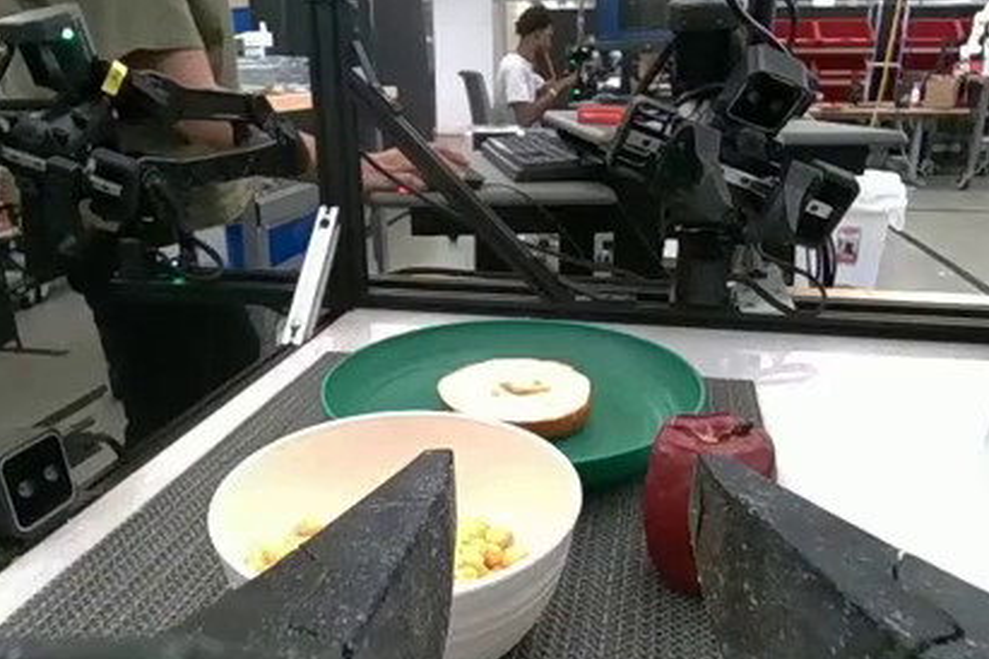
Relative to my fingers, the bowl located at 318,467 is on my left.
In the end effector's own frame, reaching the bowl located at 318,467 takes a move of 4.1 inches to the left, 5.2 inches down and 9.7 inches forward.
